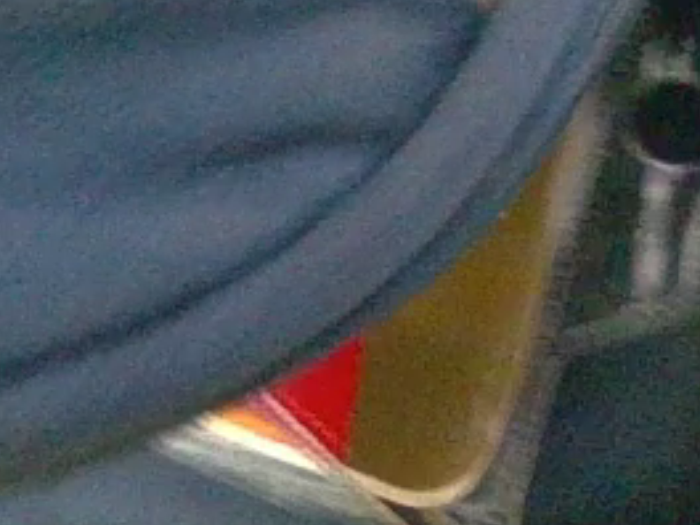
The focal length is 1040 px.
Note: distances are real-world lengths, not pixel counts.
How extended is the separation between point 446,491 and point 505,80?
0.048m

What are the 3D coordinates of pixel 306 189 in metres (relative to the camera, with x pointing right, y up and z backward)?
(-0.003, 0.005, -0.073)

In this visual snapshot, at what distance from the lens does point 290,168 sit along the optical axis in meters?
0.073

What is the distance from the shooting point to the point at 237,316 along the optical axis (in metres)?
0.071

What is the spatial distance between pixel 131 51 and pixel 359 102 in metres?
0.017

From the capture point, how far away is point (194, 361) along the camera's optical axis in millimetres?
70

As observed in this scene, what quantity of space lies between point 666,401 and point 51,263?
6.2 centimetres

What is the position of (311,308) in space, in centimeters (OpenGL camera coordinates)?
(-0.3, -0.3, -7.2)

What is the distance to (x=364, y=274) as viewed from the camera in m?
0.072

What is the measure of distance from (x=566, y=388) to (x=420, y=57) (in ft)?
0.144

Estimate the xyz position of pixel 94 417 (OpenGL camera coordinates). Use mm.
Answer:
(-17, -11, -70)

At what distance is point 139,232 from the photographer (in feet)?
0.240

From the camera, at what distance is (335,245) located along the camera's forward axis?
72mm

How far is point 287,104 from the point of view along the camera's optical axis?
74 mm

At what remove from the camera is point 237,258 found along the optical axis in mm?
72

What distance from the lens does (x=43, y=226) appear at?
0.073 m
